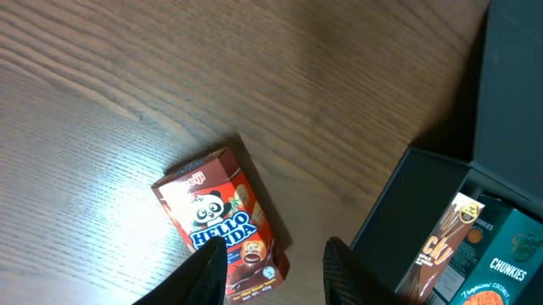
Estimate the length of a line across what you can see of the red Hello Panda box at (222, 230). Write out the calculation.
Actual span ≈ 7.5 cm
Endpoints: (189, 248), (261, 209)
Span in pixels = √((261 - 189)² + (248 - 209)²) = 82 px
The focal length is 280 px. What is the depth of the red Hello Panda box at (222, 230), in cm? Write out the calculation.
Distance = focal length × actual span / span in pixels = 280 × 7.5 / 82 = 25.6 cm
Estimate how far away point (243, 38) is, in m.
0.253
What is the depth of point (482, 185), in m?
0.290
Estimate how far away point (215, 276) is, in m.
0.080
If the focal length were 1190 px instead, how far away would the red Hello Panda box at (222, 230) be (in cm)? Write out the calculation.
Distance = focal length × actual span / span in pixels = 1190 × 7.5 / 82 = 108.8 cm
